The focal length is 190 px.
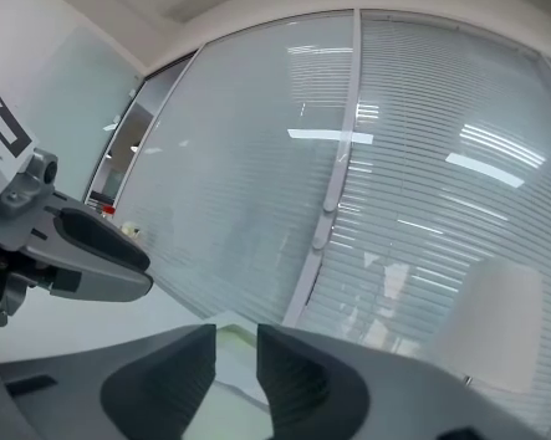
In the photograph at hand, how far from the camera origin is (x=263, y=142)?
0.650m

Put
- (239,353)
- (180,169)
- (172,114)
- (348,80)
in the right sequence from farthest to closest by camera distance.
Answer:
(172,114) > (180,169) > (348,80) > (239,353)

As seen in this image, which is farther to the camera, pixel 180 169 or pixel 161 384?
pixel 180 169

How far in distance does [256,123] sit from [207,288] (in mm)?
632

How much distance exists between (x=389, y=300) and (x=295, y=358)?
426mm

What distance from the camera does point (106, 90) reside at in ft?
3.661

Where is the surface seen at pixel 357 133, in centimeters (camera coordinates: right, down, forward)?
(24.6, -25.3, 53.3)

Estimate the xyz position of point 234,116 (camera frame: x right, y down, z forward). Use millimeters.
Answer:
(-162, -456, 757)

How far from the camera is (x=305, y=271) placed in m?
0.465

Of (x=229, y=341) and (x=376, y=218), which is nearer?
(x=229, y=341)

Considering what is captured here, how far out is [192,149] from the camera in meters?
0.784

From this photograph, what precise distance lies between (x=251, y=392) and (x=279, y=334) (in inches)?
11.97

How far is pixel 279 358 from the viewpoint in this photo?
0.068 meters

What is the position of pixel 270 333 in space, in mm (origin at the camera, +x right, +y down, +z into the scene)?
(-1, 52, 78)

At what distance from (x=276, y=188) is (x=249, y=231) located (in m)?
0.156

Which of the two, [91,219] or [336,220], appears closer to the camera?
[91,219]

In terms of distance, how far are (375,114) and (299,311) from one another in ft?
1.960

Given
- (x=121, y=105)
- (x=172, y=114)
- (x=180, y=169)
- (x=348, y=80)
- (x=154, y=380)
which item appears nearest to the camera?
(x=154, y=380)

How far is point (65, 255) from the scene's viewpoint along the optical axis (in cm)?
6.6

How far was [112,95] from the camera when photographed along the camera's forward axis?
1.177 metres

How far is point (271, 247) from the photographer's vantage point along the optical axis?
1.700 ft

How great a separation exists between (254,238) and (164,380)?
49.4cm

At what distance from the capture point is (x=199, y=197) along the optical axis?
0.675 meters
